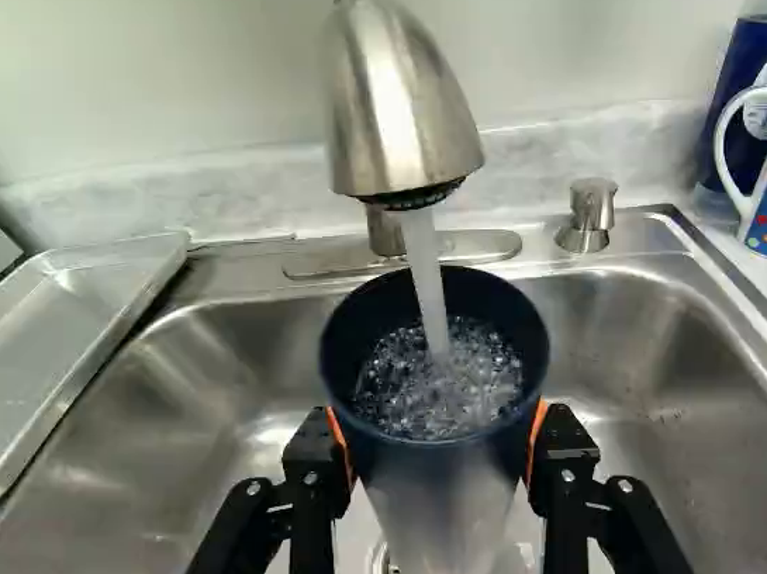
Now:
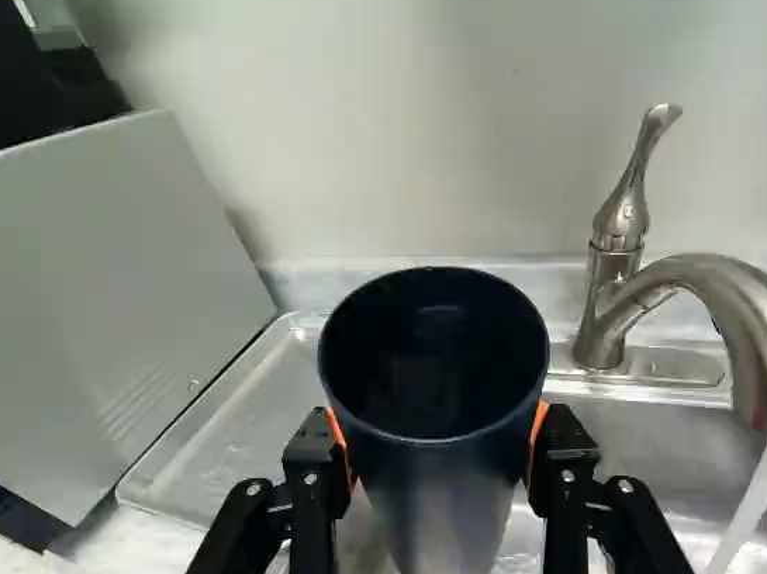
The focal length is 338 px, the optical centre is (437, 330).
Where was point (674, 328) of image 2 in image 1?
[483, 210]
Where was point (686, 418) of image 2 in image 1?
hidden
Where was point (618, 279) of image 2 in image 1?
hidden
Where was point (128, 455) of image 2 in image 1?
out of view
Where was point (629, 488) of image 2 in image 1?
on the gripper
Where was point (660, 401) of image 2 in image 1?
hidden
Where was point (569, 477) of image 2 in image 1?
on the gripper
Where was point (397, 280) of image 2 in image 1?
moved
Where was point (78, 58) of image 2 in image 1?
out of view
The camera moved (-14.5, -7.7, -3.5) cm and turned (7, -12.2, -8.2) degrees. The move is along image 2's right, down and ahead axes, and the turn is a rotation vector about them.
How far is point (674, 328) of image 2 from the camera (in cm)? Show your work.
In image 1: (483, 210)
Lens distortion: small
Corrected for the turn = (483, 210) rotated by (-7, 12.2, 8.2) degrees = (571, 262)
Parallax in x = 571 - 674 = -103 px
Pixels from centre = 571 - 437 = 134 px
Depth = (focal length * move right - pixels from centre * move ahead) / parallax = (338 * (-14.5) - 134 * (-3.5)) / (-103) = (-4901 - (-469)) / (-103) = -4432 / (-103) = 43.0 cm
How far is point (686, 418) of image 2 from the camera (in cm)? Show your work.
In image 1: hidden, so can't triangulate
Depth: about 36.7 cm
